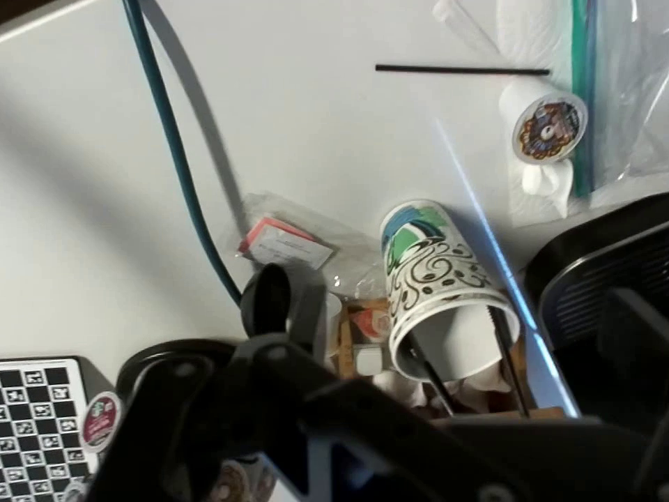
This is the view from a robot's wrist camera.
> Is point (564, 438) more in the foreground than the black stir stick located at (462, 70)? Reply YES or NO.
YES.
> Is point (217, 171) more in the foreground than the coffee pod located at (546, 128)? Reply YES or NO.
NO.
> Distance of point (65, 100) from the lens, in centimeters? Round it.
Depth: 34 centimeters.
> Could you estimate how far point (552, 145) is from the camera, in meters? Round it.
Looks like 0.33 meters.
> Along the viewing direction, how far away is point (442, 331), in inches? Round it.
Roughly 15 inches.
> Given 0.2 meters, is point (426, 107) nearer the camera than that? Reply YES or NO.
NO.
